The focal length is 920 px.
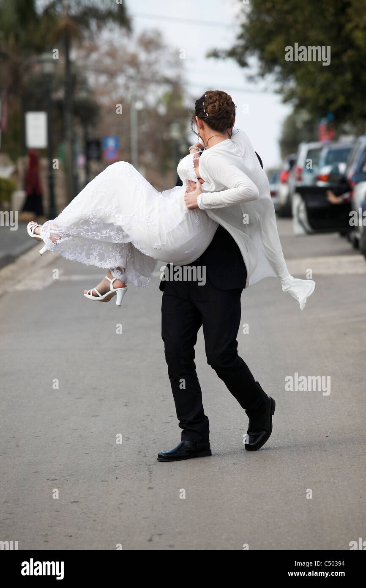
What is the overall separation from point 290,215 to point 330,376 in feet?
75.0

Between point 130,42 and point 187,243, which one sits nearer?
point 187,243

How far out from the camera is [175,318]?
502 centimetres

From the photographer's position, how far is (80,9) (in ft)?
106

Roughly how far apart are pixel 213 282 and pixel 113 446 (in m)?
1.25

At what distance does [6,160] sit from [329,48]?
2416 centimetres

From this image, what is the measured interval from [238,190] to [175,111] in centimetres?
6276

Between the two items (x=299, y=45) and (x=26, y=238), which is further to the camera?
(x=299, y=45)

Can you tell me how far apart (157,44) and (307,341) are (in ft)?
177

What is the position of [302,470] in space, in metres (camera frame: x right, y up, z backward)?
(0.63, -0.93, -4.87)

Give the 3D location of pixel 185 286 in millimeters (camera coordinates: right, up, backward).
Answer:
(15, 42, -4977)

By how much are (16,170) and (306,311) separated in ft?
108

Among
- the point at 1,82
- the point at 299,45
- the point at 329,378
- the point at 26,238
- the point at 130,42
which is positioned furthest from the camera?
the point at 130,42

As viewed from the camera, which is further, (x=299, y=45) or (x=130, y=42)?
(x=130, y=42)

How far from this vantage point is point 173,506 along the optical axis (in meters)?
4.38

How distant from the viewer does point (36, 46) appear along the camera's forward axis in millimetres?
38312

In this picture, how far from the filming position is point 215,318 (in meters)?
4.91

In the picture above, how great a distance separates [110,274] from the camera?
16.5 ft

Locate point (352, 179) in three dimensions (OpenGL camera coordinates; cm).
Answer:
(281, 189, -1520)

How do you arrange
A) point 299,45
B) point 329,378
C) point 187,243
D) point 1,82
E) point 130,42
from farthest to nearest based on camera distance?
1. point 130,42
2. point 1,82
3. point 299,45
4. point 329,378
5. point 187,243

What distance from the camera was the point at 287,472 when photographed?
4.84 metres

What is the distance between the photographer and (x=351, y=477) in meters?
4.72

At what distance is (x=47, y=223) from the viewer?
16.2 feet
